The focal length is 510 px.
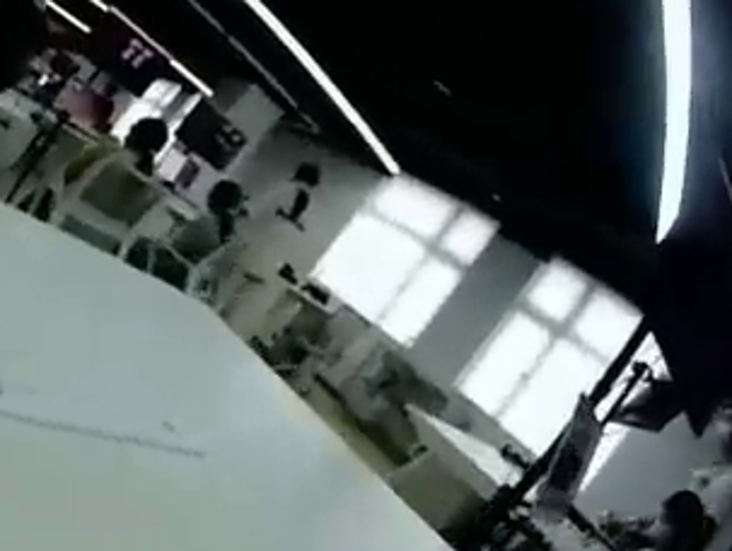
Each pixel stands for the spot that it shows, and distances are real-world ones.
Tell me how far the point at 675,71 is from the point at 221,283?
280.5 centimetres

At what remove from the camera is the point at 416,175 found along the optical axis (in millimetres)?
6259

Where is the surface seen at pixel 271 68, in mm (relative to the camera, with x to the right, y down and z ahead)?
(-1069, -2581, 5897)

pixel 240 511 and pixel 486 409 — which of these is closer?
pixel 240 511

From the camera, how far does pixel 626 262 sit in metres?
4.69

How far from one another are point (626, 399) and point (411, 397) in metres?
3.37

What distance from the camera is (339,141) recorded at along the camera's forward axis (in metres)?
6.63

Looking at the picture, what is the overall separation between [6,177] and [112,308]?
2.87 meters

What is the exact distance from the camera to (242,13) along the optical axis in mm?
4953

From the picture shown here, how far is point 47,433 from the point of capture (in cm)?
31.7

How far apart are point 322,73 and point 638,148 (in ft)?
9.45

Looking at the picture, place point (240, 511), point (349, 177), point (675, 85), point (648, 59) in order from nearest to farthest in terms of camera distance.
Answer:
point (240, 511)
point (675, 85)
point (648, 59)
point (349, 177)

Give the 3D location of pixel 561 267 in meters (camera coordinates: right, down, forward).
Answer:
(2.080, -0.143, 5.167)

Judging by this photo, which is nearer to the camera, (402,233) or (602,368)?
(602,368)

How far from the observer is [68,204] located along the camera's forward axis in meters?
2.15

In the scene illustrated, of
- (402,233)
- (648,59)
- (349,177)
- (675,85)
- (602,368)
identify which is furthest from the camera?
(349,177)

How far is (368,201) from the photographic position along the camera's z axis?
6.35m

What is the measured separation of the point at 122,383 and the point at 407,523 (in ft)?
1.58

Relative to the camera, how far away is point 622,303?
15.635 ft

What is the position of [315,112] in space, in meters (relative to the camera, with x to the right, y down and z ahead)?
(-0.604, -2.141, 6.439)

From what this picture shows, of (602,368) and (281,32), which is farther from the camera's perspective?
(602,368)

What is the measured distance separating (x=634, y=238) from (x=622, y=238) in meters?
0.19

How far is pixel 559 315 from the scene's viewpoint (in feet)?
16.33
